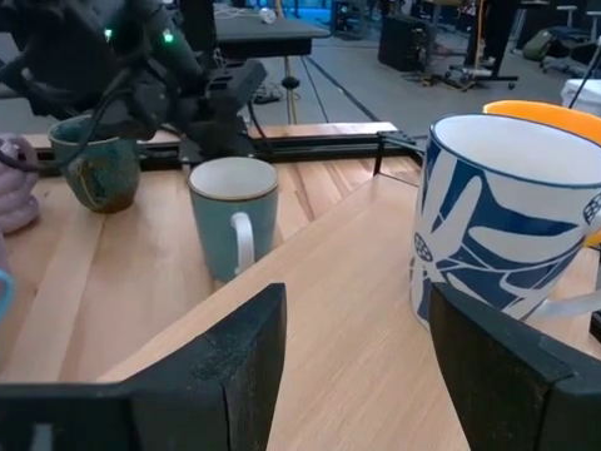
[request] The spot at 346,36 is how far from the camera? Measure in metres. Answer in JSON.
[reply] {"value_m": 5.828}
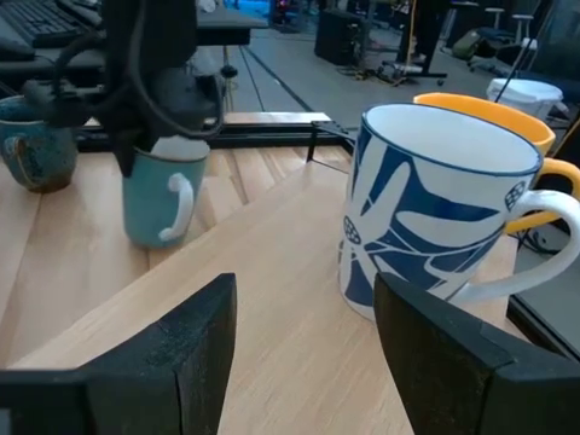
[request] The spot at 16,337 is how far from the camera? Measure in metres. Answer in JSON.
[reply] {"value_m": 0.344}
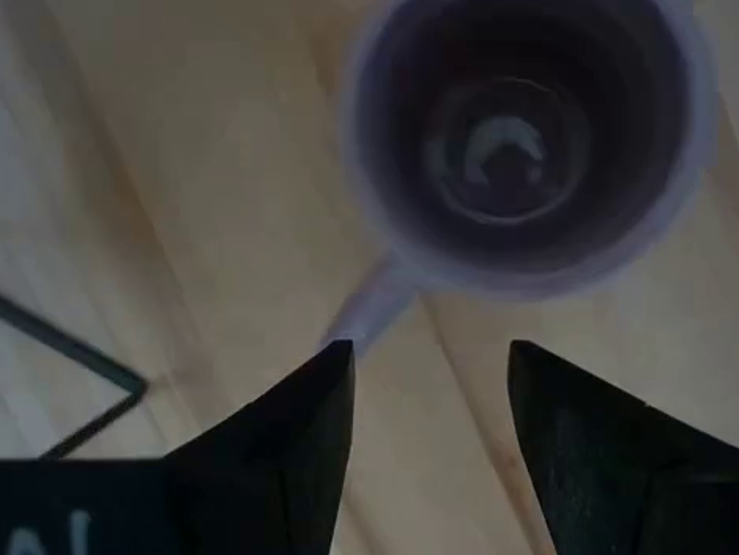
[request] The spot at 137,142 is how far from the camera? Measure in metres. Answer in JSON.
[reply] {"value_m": 0.248}
